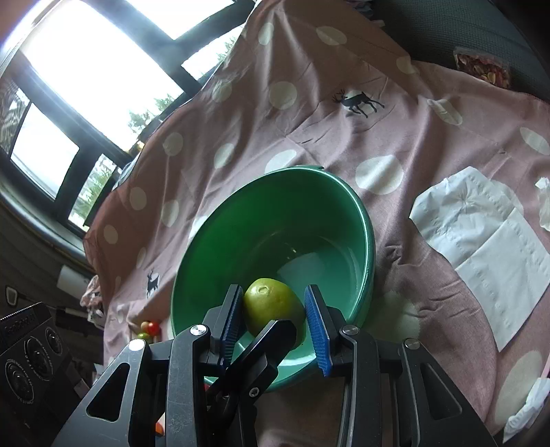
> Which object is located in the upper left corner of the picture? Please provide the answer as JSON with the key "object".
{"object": "window"}
> If I'm looking through this camera, how far away is the round yellow-green fruit at pixel <272, 302>? Use a full sentence.
The estimated depth of the round yellow-green fruit at pixel <272, 302> from the camera is 107 millimetres.
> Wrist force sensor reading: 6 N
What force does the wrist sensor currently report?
The wrist sensor reports a force of 6 N.
> Which of these two is further from the camera: pixel <416, 281>, the green bowl at pixel <309, 206>? Use a full sentence.
Of pixel <416, 281> and the green bowl at pixel <309, 206>, the one farther from the camera is the green bowl at pixel <309, 206>.
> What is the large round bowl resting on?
The bowl is resting on a cloth with pale dots.
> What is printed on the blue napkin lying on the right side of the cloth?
The napkin is white, not blue.
